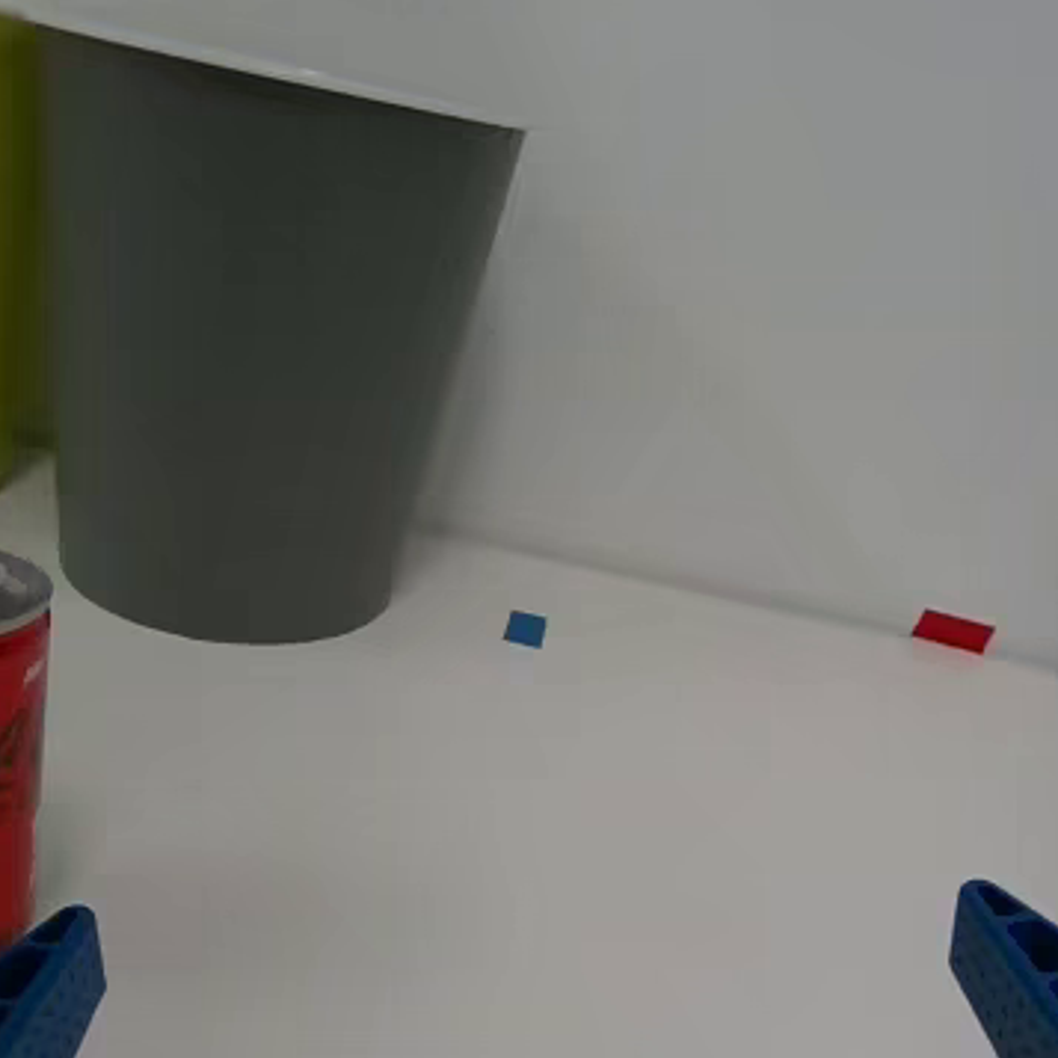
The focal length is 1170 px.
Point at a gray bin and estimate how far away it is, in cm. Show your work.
Position in the image: (253, 348)
Opposite edges: (51, 317), (439, 401)
Span in the image = √((439 − 51)² + (401 − 317)²) = 397 px
True span ≈ 16.1 cm
Depth = focal length × true span / span in the image = 1170 × 16.1 / 397 = 47.4 cm
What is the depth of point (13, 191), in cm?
51.4
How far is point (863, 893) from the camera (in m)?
0.427
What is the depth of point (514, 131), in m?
0.457
